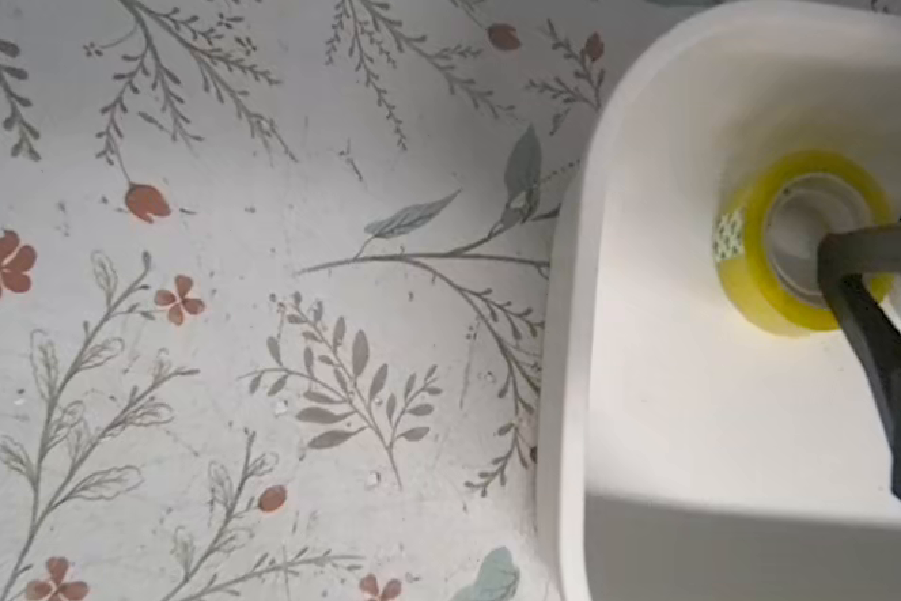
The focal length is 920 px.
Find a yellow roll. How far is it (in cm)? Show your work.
Location: (809, 195)
Edges: (751, 323), (836, 154)
Apparent size = √((836 − 751)² + (323 − 154)²) = 189 px
True size ≈ 5.2 cm
Distance from the camera = focal length × true size / apparent size = 920 × 5.2 / 189 = 25.3 cm
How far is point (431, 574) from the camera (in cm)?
25.3
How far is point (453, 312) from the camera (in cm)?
26.0
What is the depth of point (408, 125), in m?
0.262
